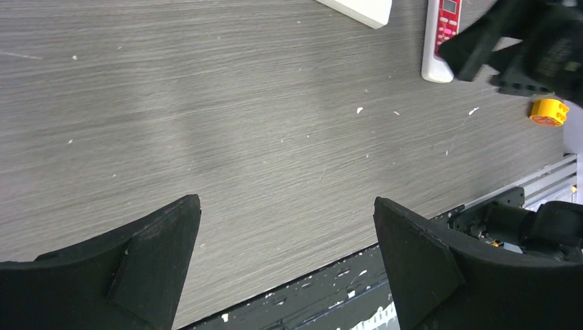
Prompt: What's the camera's distance to the yellow block at pixel (548, 113)? No need to be exact.
Response: approximately 528 millimeters

Prompt: From this vantage point, how far off is the spot at pixel (436, 207)? No need to be exact.
Response: approximately 474 millimeters

Prompt: Checking: how far is the spot at pixel (494, 223) from my camera right now? No need to be exact.
Response: approximately 497 millimeters

Prompt: What's the camera depth reading for the spot at pixel (66, 148)? No need to be exact.
Response: approximately 261 millimeters

Prompt: How far away does the spot at pixel (418, 150) sit from the point where this was shot? No need to be exact.
Response: approximately 444 millimeters

Prompt: Identify whichever of the spot at pixel (414, 117) and the spot at pixel (251, 131) lies farther from the camera.
Response: the spot at pixel (414, 117)

Prompt: Now find how far the yellow block at pixel (548, 113) is from the spot at pixel (66, 148). No need to be exact.
Response: approximately 719 millimeters

Prompt: The spot at pixel (418, 36) — depth? No need to be exact.
Response: approximately 419 millimeters

